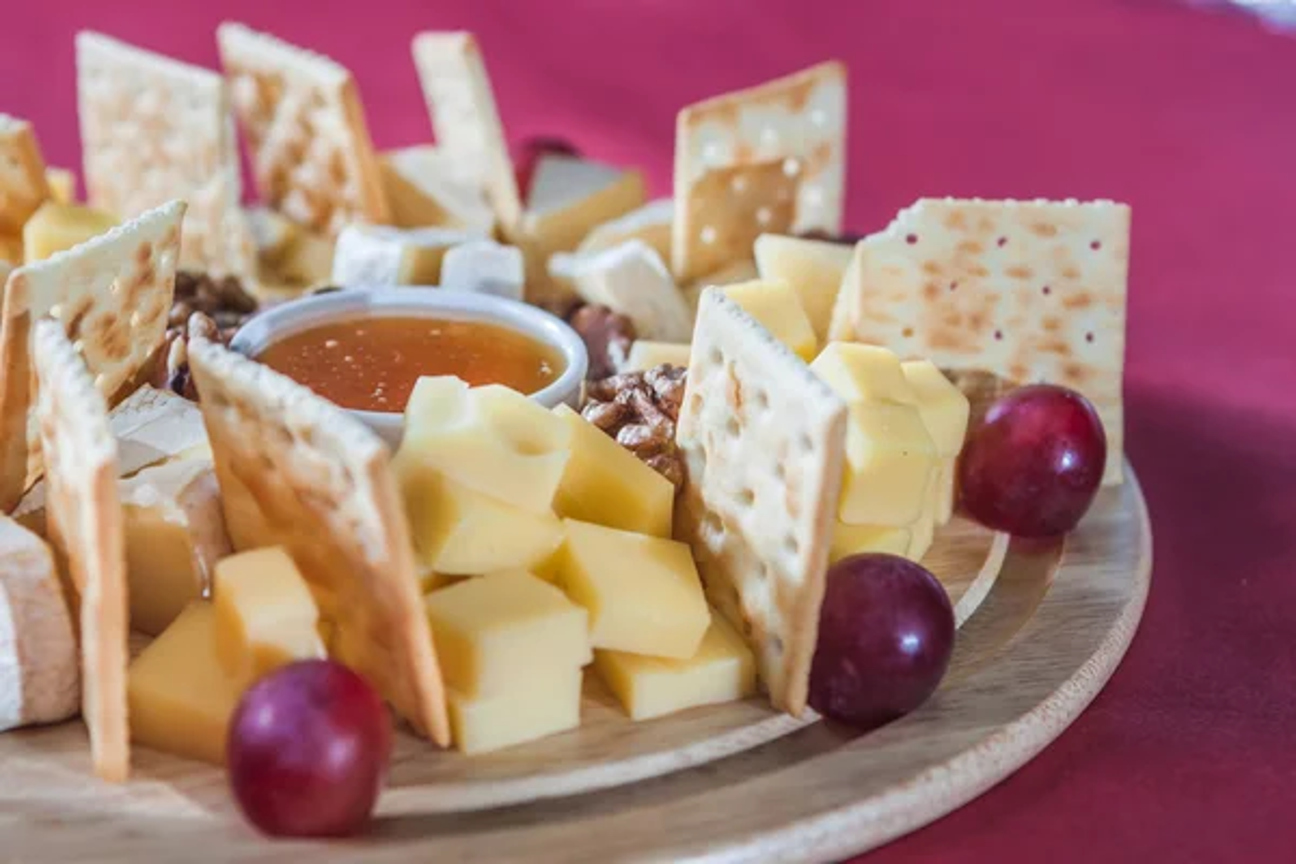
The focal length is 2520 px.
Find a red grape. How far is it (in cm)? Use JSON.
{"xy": [309, 750], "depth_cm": 30.5}
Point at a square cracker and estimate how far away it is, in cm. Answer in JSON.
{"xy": [85, 536], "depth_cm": 31.1}
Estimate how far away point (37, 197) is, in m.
0.439
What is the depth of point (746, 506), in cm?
34.7
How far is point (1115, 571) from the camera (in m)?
0.386
